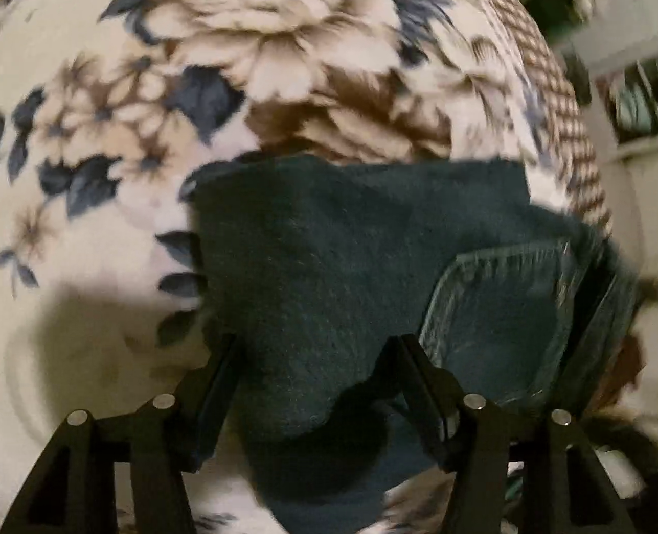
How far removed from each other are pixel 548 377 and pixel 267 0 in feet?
1.105

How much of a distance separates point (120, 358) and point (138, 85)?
0.550 feet

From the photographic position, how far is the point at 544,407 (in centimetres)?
15.6

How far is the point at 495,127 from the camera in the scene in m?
0.238

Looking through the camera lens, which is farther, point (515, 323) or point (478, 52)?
point (478, 52)

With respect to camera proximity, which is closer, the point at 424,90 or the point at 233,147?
the point at 233,147

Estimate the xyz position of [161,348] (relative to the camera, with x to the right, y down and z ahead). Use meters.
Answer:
(-0.094, 0.047, 0.154)

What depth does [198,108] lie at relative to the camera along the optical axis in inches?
6.27

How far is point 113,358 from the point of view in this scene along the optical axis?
0.143 metres

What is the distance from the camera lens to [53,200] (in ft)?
0.419

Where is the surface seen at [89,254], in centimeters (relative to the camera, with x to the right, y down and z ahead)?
(-13.5, -0.6, 13.9)

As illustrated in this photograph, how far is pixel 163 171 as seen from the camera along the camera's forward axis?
0.505 ft

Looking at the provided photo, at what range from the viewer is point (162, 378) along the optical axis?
153mm

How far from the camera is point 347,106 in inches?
7.60

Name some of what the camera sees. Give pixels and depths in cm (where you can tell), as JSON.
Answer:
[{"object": "back pocket", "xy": [493, 314], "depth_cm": 16.4}, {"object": "floral blanket", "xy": [263, 39], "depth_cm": 17.1}, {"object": "dark blue jeans", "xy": [340, 278]}]

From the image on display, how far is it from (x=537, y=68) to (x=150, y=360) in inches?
20.02

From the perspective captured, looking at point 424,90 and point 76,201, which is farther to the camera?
point 424,90

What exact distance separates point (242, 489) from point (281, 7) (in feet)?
1.190
